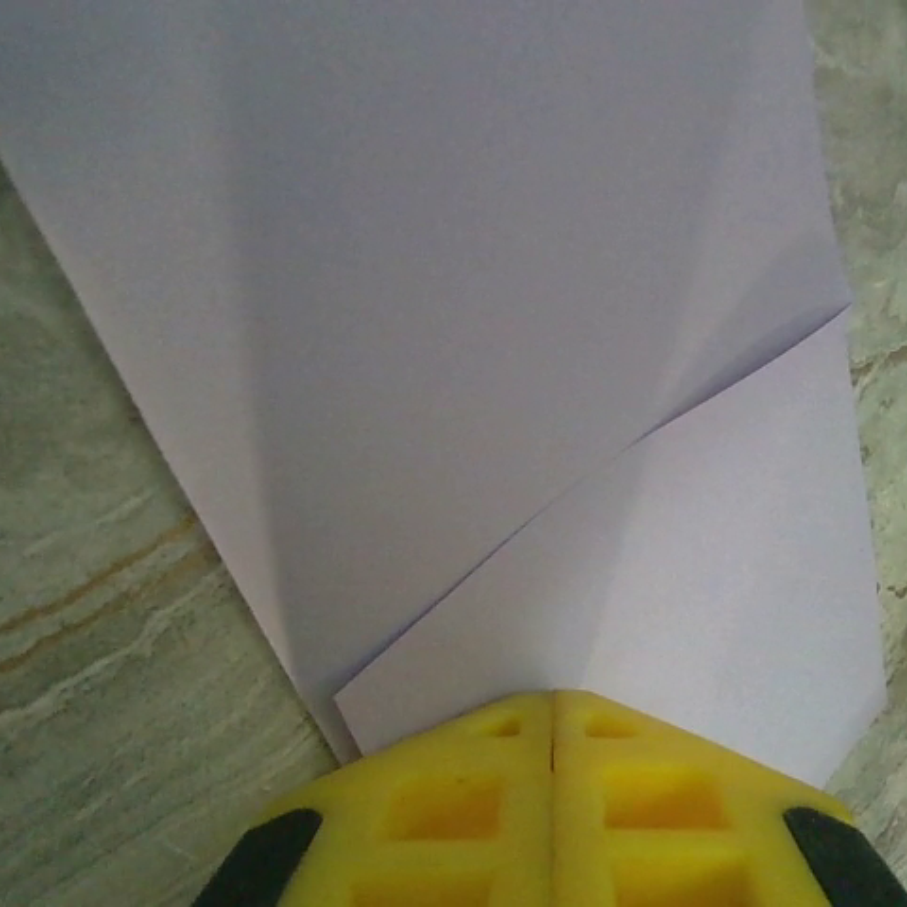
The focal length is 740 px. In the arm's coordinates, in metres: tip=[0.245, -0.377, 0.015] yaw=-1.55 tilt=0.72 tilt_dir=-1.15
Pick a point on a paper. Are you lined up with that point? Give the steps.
Paper: pixel (490, 322)
Where the gripper would land if lowered vertically: (538, 727)
Error right in the image: about -0.008 m
Error up in the image: about 0.051 m
Image right, in the arm's axes = (cos(yaw), sin(yaw)) = (cos(-1.55), sin(-1.55)) = (0.021, -1.000)
Image up, in the arm's axes = (-sin(yaw), cos(yaw)) = (1.000, 0.021)
Move = error right * image right + error up * image up = -0.008 * (0.021, -1.000) + 0.051 * (1.000, 0.021) = (0.051, 0.009) m
Target = tip + move = (0.245, -0.377) + (0.051, 0.009) = (0.296, -0.368) m
Distance to move = sqrt(0.051^2 + 0.009^2) = 0.052 m
Lined up (within 0.02 m)? 0.052 >= 0.02, so no
